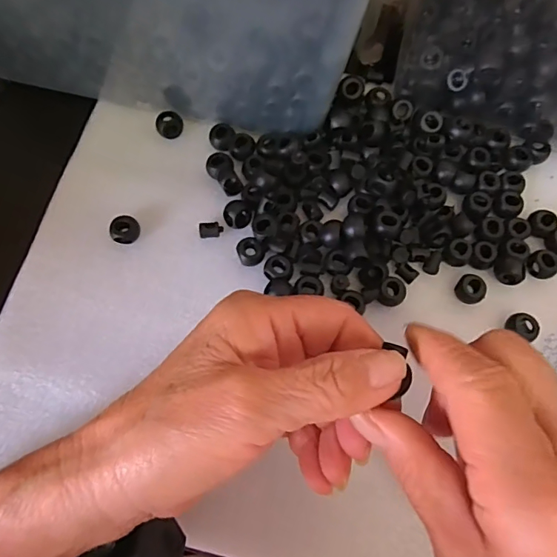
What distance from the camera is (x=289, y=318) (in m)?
0.181

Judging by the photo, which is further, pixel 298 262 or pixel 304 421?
pixel 298 262

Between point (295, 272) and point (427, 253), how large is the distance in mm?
89

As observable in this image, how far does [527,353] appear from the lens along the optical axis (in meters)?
0.164

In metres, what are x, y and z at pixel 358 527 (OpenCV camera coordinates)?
(0.047, 0.146, 0.273)

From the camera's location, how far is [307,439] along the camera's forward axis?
218 mm

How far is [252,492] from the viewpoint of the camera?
0.279 m

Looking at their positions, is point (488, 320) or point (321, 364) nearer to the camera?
point (321, 364)

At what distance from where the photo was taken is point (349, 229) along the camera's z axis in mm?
298

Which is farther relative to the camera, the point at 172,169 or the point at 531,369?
the point at 172,169

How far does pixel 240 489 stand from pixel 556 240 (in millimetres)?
266

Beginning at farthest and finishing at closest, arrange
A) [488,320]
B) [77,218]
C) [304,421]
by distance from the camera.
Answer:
[77,218]
[488,320]
[304,421]

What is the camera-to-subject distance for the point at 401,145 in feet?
1.085

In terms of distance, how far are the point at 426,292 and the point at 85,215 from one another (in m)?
0.248

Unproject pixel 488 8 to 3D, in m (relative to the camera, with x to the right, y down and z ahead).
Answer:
(0.151, -0.195, 0.335)

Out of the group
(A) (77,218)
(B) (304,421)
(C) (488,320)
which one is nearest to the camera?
(B) (304,421)

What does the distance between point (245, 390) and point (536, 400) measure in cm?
9.6

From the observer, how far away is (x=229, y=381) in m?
0.155

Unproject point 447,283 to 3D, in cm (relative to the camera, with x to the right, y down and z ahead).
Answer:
(11.3, 0.3, 31.3)

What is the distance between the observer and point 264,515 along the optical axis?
275mm

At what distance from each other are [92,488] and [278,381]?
0.240 feet

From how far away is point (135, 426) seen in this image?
15.9 cm

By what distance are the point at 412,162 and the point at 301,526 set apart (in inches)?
9.82
